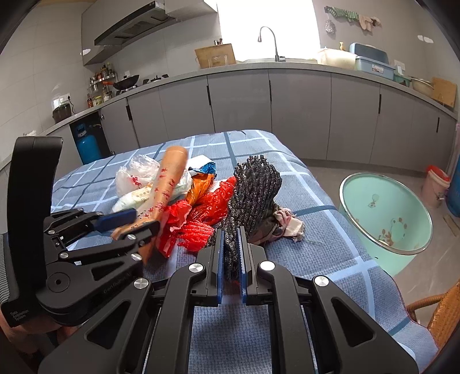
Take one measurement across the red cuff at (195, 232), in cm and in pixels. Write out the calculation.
Physical span ≈ 3.7 cm
Edge pixels: (185, 248), (202, 222)
Span in the image = √((202 - 185)² + (248 - 222)²) = 31 px
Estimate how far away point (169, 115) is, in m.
1.30
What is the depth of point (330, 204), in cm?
23.7
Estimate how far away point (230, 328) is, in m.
0.12
